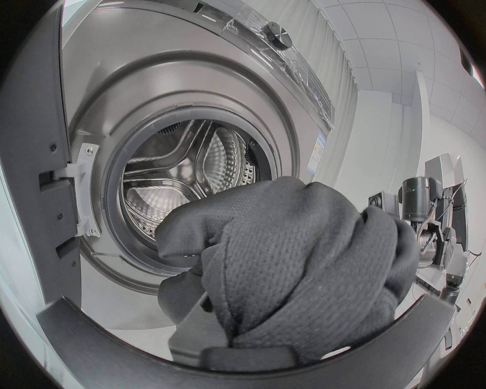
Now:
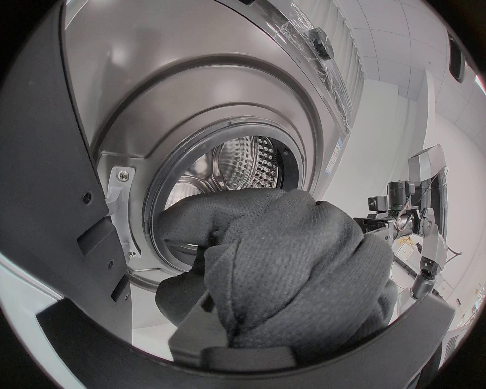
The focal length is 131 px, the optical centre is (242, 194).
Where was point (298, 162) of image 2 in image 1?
[266, 153]
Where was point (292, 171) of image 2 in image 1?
[265, 165]
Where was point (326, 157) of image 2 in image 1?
[305, 152]
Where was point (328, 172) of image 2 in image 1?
[312, 170]
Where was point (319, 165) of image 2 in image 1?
[297, 162]
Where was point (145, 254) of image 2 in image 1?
[105, 235]
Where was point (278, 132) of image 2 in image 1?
[233, 117]
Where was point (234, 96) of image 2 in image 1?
[184, 85]
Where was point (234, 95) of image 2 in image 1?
[184, 84]
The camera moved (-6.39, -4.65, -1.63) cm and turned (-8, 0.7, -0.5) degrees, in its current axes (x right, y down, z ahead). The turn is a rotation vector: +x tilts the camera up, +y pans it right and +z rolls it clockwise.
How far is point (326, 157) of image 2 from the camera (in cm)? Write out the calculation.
In image 1: (305, 152)
Lens distortion: too large to triangulate
Depth ≈ 29.3 cm
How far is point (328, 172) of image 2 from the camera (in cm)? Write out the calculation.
In image 1: (312, 170)
Lens distortion: too large to triangulate
Depth ≈ 34.9 cm
